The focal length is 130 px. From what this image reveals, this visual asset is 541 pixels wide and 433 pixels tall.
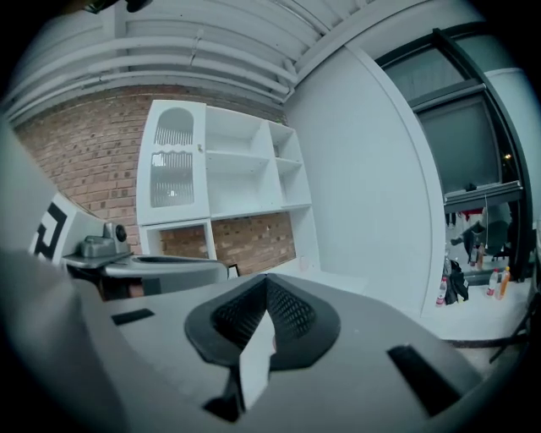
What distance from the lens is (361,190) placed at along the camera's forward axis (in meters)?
0.838

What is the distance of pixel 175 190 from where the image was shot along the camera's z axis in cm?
45.9

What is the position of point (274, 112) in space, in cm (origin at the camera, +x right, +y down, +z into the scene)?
(5.9, -118.7, 128.9)

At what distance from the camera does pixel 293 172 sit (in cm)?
97.1

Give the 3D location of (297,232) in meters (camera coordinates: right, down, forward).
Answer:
(0.232, 0.169, 1.041)

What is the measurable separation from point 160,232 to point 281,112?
5.793 ft

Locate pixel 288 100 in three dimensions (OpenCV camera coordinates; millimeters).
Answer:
(242, -1406, 1279)

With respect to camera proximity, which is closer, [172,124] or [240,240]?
[172,124]

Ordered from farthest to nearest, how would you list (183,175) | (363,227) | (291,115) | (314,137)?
(291,115), (314,137), (363,227), (183,175)

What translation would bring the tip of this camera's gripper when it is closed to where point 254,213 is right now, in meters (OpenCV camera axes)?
(-0.078, -0.048, 0.598)

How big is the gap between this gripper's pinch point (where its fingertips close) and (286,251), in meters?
1.052

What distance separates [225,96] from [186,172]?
1.091 m

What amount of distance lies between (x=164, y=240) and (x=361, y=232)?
136.8 cm

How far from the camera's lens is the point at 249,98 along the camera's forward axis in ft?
3.679

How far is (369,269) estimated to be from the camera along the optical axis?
807 millimetres

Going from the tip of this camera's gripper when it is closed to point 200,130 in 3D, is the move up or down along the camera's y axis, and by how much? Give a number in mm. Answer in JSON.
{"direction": "up", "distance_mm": 464}

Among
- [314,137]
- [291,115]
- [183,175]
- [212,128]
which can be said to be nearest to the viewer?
[183,175]

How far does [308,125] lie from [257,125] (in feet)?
2.104

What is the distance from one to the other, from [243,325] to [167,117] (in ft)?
2.717

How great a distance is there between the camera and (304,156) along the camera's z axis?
1.230 m

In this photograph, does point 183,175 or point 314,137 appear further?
point 314,137

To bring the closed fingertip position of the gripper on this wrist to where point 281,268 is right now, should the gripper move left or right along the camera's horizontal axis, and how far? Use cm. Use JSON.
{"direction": "right", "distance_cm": 9.9}

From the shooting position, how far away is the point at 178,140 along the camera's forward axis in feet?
1.558

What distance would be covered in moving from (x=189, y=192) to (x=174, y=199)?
0.228 feet

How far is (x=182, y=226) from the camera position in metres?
0.479

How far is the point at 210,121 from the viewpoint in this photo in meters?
0.675

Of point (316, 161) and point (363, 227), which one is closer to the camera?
point (363, 227)
